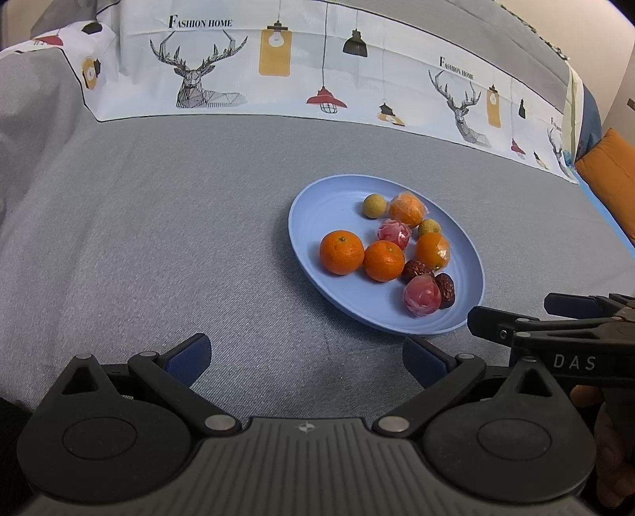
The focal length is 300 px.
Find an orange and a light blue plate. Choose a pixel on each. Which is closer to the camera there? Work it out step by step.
Orange: at (384, 260), depth ≈ 24.2 cm
Light blue plate: at (329, 205), depth ≈ 30.6 cm
Depths: 24.2 < 30.6
Answer: orange
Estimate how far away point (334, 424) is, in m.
0.061
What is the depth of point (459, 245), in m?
0.297
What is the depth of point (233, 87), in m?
0.460
